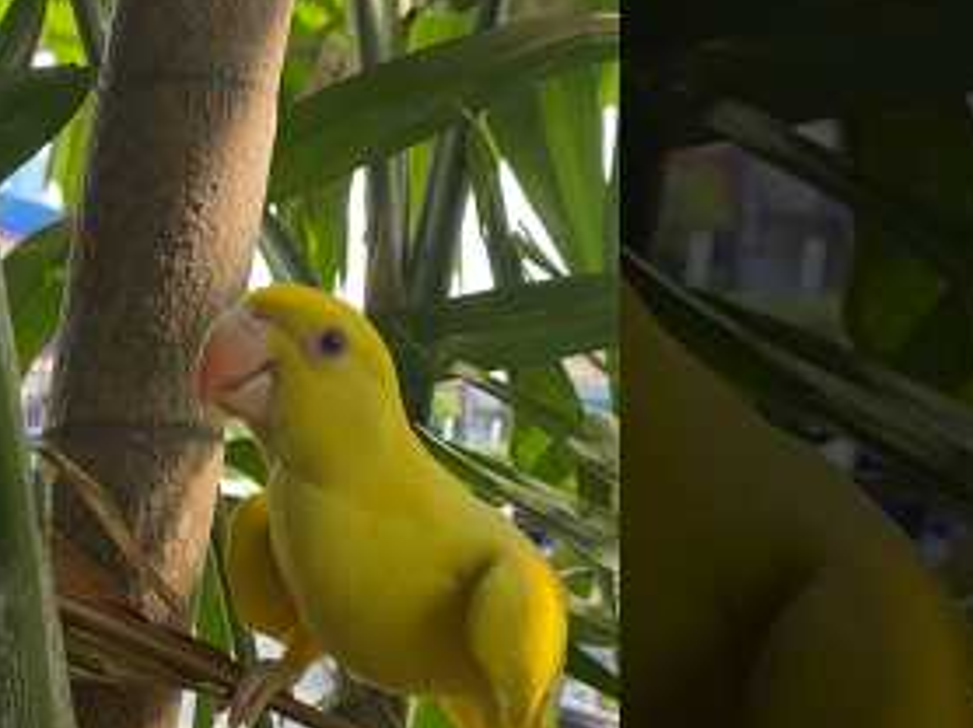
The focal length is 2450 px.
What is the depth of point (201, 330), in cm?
56.8
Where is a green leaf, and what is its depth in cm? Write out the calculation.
Pixel: (425, 96)
Edges: (274, 159), (614, 19)
Apparent size = √((614 - 274)² + (159 - 19)²) = 368 px
Actual size ≈ 8.7 cm
Distance = focal length × actual size / apparent size = 2450 × 8.7 / 368 = 57.9 cm
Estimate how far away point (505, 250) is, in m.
0.640
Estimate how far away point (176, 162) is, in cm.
56.7
